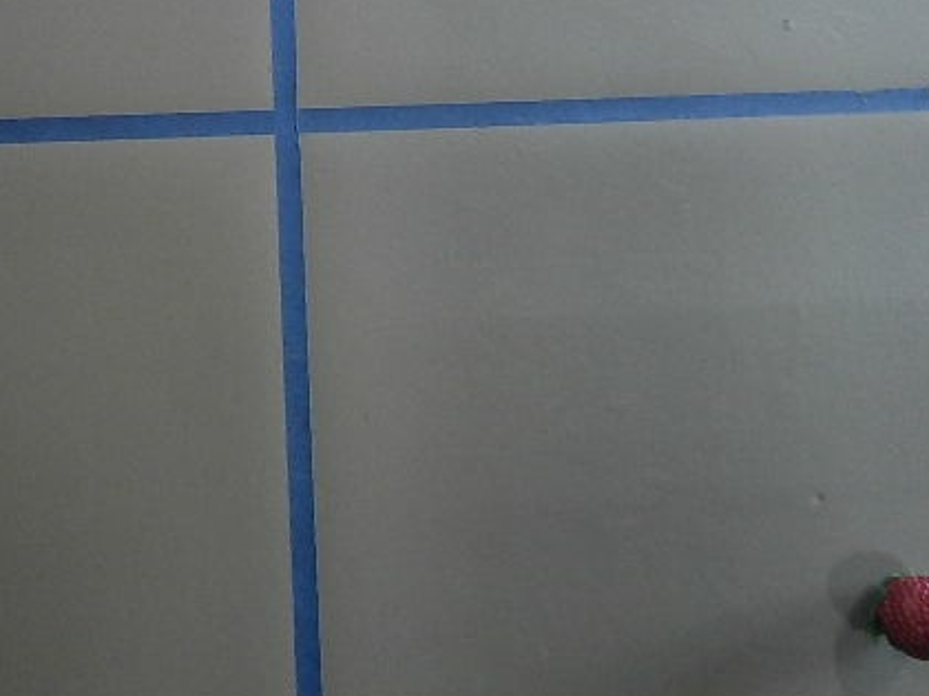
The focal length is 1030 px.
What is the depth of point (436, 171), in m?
0.409
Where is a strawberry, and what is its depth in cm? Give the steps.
Position in the image: (923, 621)
Edge pixels: (924, 577), (924, 659)
Size in the image = 659 − 577 = 82 px
Real size ≈ 2.9 cm
Distance = focal length × real size / size in the image = 1030 × 2.9 / 82 = 36.4 cm
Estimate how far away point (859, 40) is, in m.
0.420
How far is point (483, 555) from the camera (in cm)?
40.2
